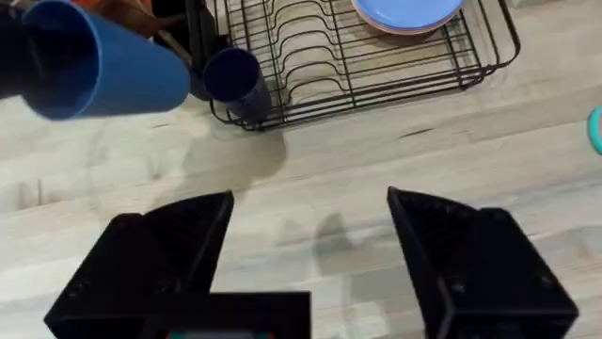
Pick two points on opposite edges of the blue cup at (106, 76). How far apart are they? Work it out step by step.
Real size ≈ 6.1 cm
Edge pixels: (105, 20), (107, 115)
Apparent size = √((107 − 105)² + (115 − 20)²) = 95 px
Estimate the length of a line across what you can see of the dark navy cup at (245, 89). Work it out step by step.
Real size ≈ 11.2 cm
Edge pixels: (213, 56), (268, 112)
Apparent size = √((268 − 213)² + (112 − 56)²) = 78 px
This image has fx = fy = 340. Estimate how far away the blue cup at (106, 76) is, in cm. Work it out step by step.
Depth = focal length × real size / apparent size = 340 × 6.1 / 95 = 21.8 cm
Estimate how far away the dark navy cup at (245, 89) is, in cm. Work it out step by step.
Depth = focal length × real size / apparent size = 340 × 11.2 / 78 = 48.8 cm
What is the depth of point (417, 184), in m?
0.494
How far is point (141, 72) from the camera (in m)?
0.239
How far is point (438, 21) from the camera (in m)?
0.489
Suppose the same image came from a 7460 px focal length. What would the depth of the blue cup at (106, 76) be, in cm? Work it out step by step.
Depth = focal length × real size / apparent size = 7460 × 6.1 / 95 = 479.0 cm
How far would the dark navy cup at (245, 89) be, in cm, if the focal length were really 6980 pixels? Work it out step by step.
Depth = focal length × real size / apparent size = 6980 × 11.2 / 78 = 1002.3 cm
